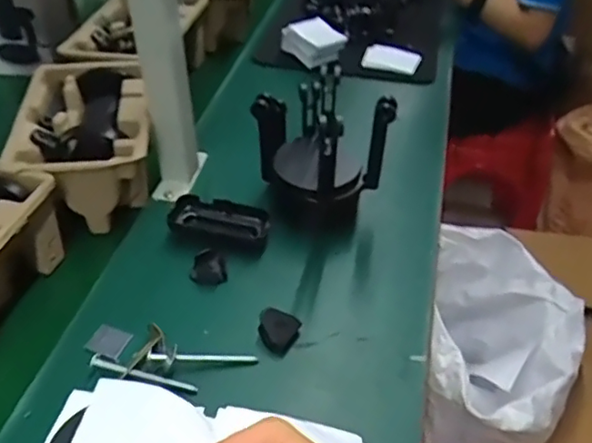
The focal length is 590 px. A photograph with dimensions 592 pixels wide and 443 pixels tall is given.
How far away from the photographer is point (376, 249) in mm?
650

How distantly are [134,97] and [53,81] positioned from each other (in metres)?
0.118

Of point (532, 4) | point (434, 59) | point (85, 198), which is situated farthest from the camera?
point (532, 4)

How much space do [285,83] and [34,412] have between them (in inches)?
22.00

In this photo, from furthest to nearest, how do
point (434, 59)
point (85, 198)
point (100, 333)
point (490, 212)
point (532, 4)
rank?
point (490, 212)
point (532, 4)
point (434, 59)
point (85, 198)
point (100, 333)

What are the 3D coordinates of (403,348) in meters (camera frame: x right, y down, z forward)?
(0.102, 0.120, 0.561)

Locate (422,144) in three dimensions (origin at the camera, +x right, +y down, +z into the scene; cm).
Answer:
(18.8, -11.4, 88.0)

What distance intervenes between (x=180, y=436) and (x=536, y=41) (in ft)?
3.560

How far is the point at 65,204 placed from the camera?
63.7 cm

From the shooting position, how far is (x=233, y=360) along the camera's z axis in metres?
0.543

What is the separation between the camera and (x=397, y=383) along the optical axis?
535 millimetres

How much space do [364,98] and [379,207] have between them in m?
0.302

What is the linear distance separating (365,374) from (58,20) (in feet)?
2.432

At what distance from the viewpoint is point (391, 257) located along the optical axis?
0.657 meters

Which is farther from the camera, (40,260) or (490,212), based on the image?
(490,212)

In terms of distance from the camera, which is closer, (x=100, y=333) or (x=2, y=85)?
(x=100, y=333)

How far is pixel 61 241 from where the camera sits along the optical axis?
634 mm

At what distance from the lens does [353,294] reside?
1.979 ft

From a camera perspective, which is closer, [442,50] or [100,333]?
[100,333]

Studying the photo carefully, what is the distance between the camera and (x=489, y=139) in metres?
1.120

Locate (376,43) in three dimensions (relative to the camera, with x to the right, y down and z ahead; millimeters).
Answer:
(132, -294, 971)

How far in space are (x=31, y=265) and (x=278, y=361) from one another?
286 mm

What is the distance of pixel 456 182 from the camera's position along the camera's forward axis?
1.442 metres
